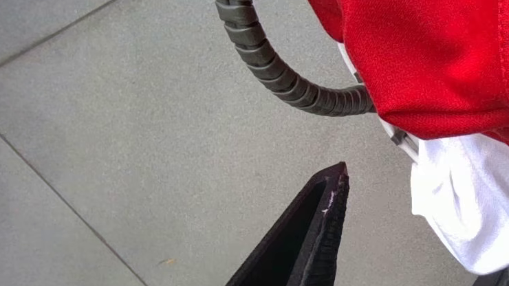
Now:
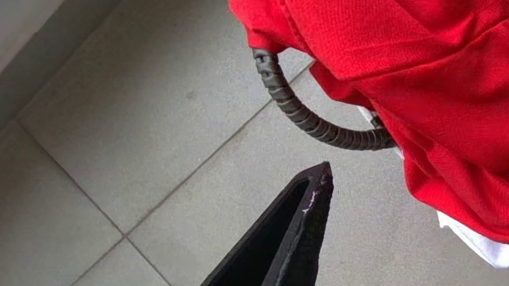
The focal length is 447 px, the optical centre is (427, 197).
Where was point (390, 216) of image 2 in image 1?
[323, 134]
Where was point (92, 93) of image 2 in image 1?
out of view
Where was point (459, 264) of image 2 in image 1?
[390, 198]
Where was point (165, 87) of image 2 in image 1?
out of view
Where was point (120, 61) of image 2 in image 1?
out of view
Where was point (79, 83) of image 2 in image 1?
out of view
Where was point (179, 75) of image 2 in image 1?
out of view
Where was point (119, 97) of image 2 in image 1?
out of view
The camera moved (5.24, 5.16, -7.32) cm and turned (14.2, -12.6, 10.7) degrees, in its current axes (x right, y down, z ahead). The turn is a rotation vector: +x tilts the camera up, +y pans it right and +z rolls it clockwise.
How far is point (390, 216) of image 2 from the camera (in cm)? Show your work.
Same point in image 1: (323, 134)
Lens distortion: small
With the camera's turn undone = (323, 134) rotated by (-14.2, 12.6, -10.7) degrees = (424, 256)
Shift in y = 256 − 216 = 40 px
Pixels from centre = 256 − 197 = 59 px
Depth = (focal length × move down − pixels from centre × move ahead) ÷ shift = (447 × 5.16 − 59 × (-7.32)) ÷ 40 = (2306.52 − (-431.88)) ÷ 40 = 2738.4 ÷ 40 = 68.5 cm
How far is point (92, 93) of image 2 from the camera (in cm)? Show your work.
Same point in image 1: out of view, so can't triangulate
Depth ≈ 66.3 cm
